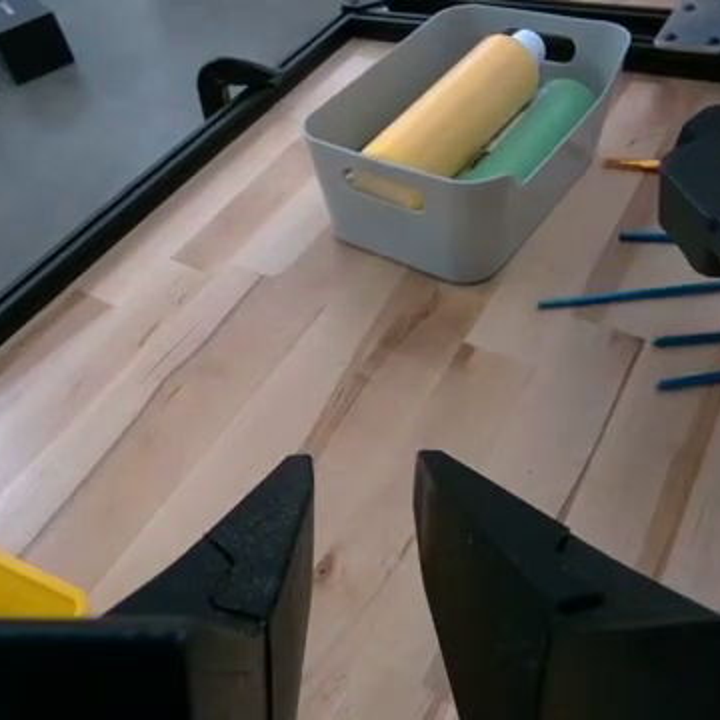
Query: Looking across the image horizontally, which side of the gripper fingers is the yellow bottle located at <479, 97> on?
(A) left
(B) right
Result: (B) right
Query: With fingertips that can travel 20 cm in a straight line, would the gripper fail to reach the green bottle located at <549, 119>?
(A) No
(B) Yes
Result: (B) Yes
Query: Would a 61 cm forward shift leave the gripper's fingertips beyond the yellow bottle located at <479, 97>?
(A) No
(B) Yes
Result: (B) Yes
